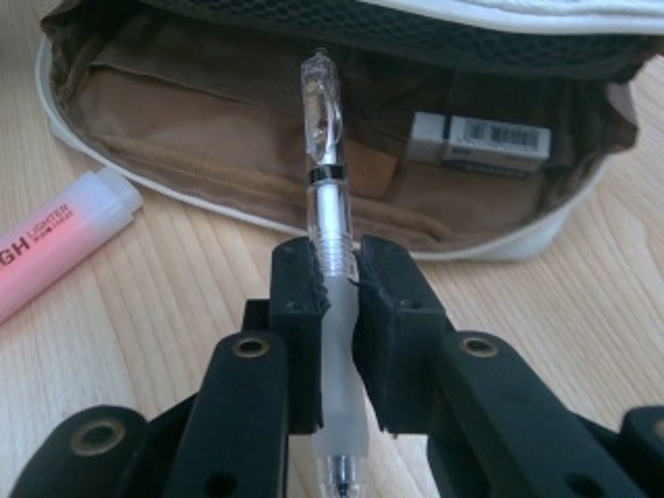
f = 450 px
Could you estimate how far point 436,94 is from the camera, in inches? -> Approx. 7.3 in.
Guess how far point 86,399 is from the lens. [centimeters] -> Approx. 13.4 cm.
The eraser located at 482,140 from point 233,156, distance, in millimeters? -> Approx. 88 mm.
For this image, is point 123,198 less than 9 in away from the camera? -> Yes.
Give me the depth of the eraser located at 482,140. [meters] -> Approx. 0.151 m.
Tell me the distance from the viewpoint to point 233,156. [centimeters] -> Approx. 16.9 cm.
